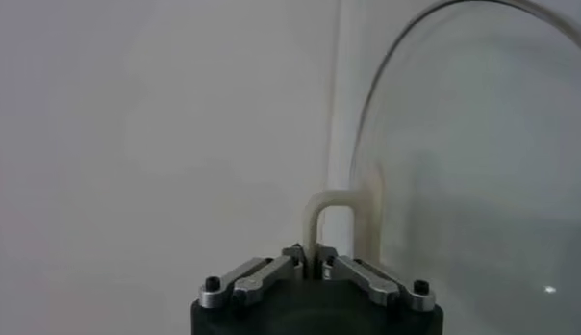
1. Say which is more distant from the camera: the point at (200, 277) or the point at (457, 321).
The point at (200, 277), by depth.
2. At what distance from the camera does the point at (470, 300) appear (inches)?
Roughly 6.7 inches from the viewpoint.
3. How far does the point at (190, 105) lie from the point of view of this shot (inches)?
The depth is 18.4 inches.
